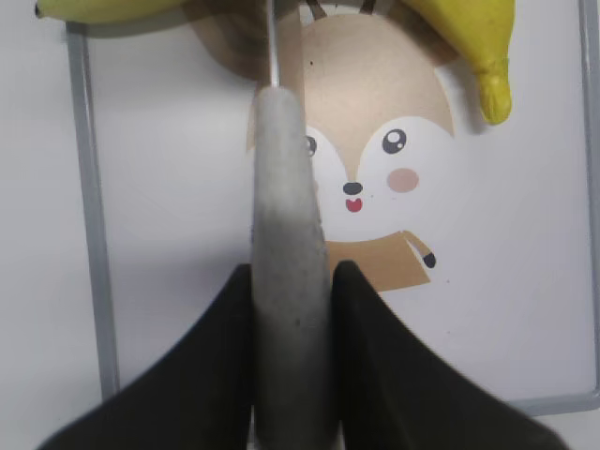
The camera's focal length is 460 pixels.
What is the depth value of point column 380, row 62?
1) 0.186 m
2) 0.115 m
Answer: 1
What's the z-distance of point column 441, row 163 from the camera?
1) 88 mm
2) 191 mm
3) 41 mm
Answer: 2
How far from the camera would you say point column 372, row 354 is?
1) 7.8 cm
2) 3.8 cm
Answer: 1
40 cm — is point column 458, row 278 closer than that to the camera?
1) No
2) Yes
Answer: 2
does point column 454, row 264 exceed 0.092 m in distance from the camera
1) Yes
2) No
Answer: 1
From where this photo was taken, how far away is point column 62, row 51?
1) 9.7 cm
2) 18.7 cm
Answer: 2
